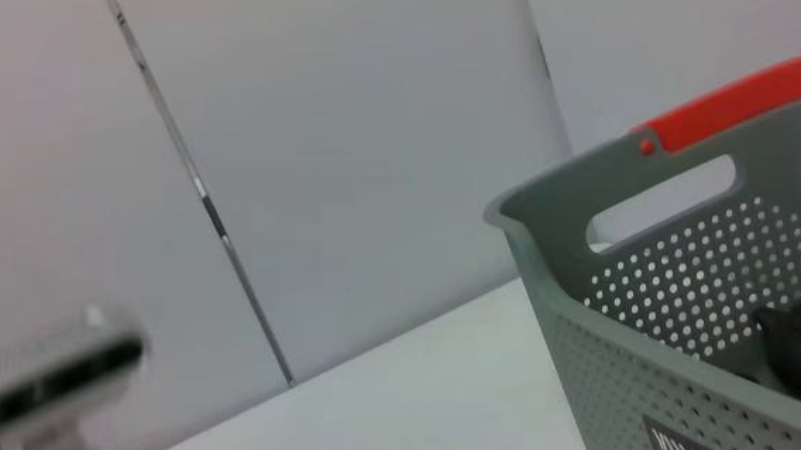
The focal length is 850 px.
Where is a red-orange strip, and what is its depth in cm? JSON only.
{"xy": [742, 98], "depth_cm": 54.0}
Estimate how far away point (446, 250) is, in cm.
88.9
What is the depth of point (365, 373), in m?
0.82
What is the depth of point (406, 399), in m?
0.74
